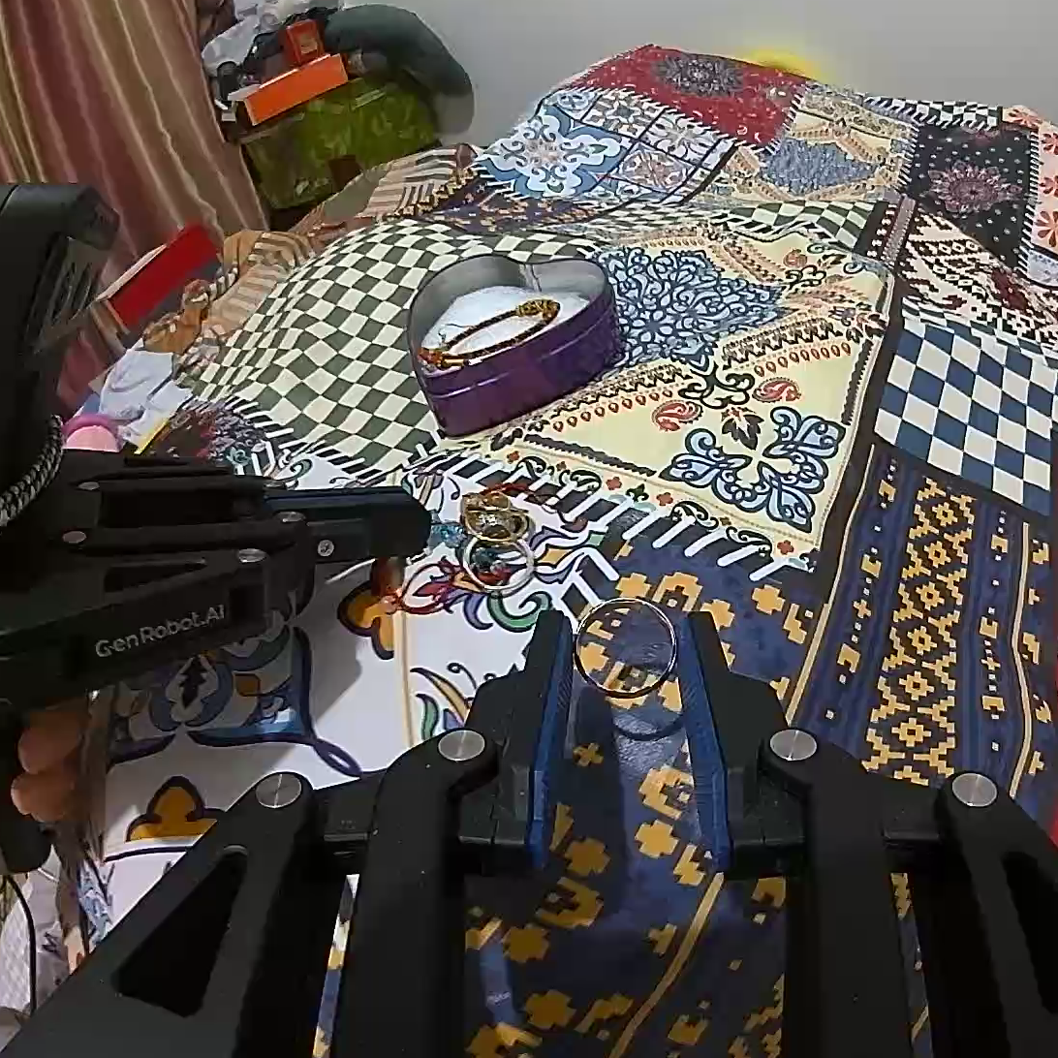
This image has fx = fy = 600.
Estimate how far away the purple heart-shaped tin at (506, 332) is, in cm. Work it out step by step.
True size ≈ 9.3 cm
Opposite edges: (414, 367), (613, 292)
Apparent size = sqrt((613 - 414)^2 + (367 - 292)^2) = 213 px
Depth = focal length * true size / apparent size = 600 * 9.3 / 213 = 26.2 cm
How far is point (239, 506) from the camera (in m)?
0.158
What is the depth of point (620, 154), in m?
0.519
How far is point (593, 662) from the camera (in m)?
0.151
